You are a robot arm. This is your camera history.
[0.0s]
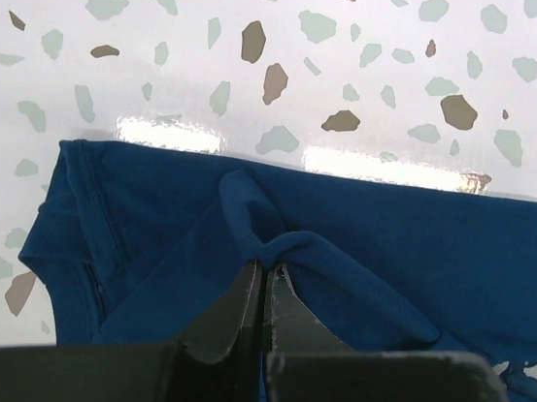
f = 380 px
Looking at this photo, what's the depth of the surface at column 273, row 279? Approx. 120 mm.
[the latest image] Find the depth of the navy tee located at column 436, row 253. Approx. 193 mm.
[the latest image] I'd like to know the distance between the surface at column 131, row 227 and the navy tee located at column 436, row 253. Approx. 156 mm.
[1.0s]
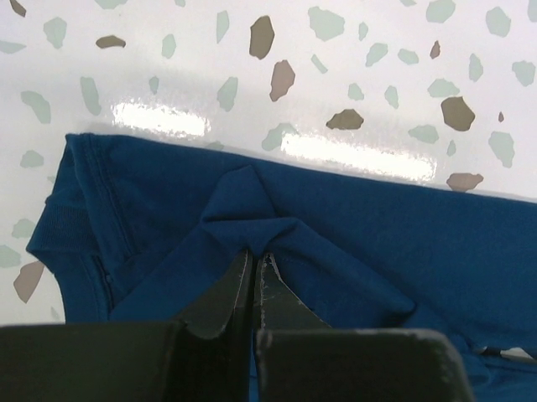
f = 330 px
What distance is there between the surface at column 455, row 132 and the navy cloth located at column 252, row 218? Approx. 120 mm.
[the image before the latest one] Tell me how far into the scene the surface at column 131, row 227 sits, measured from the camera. Approx. 191 mm.
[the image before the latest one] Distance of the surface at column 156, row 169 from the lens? Approx. 190 mm.
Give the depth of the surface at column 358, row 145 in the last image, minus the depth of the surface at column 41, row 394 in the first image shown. 145 mm.
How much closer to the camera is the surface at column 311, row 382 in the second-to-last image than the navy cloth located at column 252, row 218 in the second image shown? 138 mm.
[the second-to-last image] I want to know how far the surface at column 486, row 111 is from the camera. Approx. 192 mm.
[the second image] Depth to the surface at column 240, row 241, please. Approx. 160 mm.
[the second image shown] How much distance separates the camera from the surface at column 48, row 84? Approx. 163 mm.
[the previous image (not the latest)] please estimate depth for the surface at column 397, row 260 Approx. 193 mm.
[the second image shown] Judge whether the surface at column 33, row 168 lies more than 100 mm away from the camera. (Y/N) Y.
